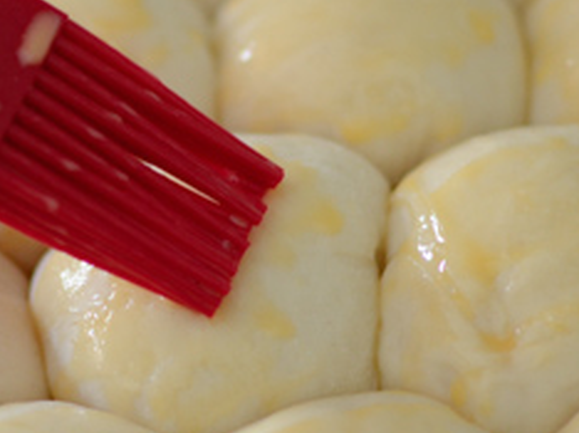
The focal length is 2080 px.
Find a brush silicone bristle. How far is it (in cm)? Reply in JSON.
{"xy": [127, 176], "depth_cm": 29.5}
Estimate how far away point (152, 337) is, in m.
0.304
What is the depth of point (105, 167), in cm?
29.5
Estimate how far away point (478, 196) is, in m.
0.311
